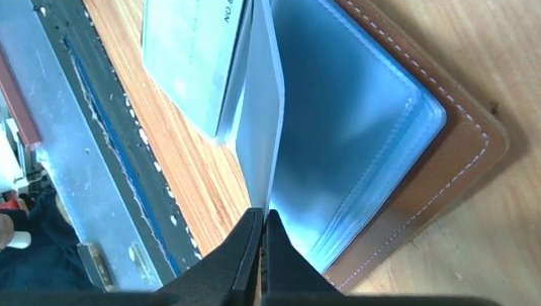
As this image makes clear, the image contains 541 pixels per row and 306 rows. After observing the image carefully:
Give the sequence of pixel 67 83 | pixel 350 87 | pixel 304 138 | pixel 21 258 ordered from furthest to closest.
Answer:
1. pixel 21 258
2. pixel 67 83
3. pixel 304 138
4. pixel 350 87

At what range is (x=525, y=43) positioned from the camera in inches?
3.48

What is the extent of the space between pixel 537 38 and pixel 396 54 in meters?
0.03

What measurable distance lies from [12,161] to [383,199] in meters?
1.05

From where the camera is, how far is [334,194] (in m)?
0.13

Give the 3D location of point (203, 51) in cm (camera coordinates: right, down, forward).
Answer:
(-2.5, -3.9, 16.8)

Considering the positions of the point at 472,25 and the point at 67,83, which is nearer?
the point at 472,25

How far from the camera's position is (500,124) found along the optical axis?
9.6 centimetres

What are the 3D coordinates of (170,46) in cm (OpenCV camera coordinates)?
(-4.2, -4.4, 18.4)

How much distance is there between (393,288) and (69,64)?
346 mm

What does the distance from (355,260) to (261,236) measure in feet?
0.15

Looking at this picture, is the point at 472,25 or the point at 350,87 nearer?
the point at 472,25

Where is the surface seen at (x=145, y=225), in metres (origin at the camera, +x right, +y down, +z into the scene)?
(-0.105, 0.061, 0.367)

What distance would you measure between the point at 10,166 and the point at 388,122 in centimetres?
104.8

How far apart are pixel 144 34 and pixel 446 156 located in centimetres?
14.6

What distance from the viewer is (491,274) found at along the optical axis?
11.4 centimetres

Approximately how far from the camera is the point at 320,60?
0.12 metres

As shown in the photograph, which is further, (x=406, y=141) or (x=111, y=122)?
(x=111, y=122)

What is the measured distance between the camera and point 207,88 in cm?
17.4

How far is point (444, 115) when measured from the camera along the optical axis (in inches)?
3.90

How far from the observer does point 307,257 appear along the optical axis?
0.502 ft

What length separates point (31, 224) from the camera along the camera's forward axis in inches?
40.46

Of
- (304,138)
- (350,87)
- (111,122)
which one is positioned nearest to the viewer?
(350,87)
